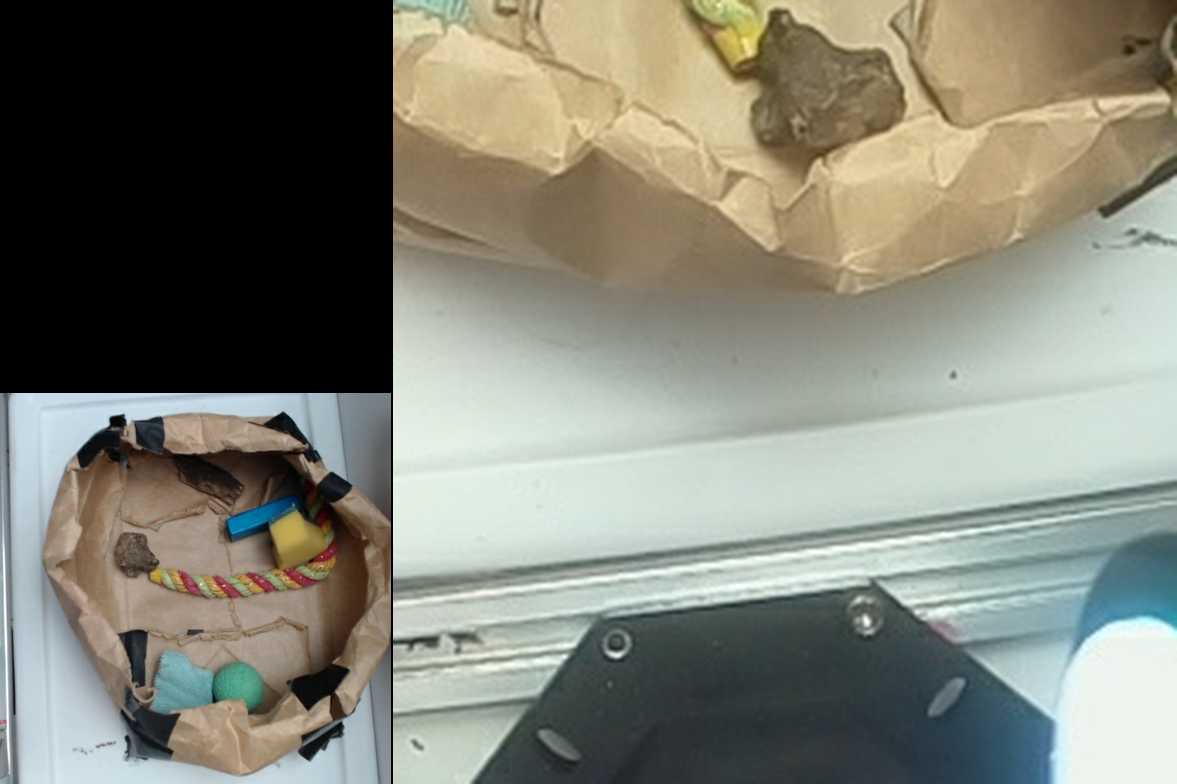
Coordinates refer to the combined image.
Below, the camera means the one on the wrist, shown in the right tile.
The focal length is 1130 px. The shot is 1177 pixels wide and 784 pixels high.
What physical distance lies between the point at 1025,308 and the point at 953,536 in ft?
0.204

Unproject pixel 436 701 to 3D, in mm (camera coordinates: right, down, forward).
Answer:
(-90, 81, 292)

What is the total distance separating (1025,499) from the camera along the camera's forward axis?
1.010 ft

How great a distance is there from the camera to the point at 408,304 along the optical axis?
28.7 cm

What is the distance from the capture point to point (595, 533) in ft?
0.969

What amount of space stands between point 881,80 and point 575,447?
0.123 m

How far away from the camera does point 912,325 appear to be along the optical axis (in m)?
0.302

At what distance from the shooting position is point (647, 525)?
0.297 metres

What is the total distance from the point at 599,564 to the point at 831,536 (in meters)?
0.061

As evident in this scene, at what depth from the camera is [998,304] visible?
0.304 m

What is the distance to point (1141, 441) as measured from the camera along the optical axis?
1.017 ft

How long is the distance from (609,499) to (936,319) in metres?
0.098

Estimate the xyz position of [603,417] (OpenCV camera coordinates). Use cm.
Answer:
(-4.7, 0.7, 29.4)

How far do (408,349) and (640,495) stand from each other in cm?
7.2

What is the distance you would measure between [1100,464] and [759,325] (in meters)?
0.096

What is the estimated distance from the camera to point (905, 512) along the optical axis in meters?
0.304

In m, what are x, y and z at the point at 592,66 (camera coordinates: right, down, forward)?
(-0.050, -0.085, 0.287)

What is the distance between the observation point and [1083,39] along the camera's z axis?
299 mm
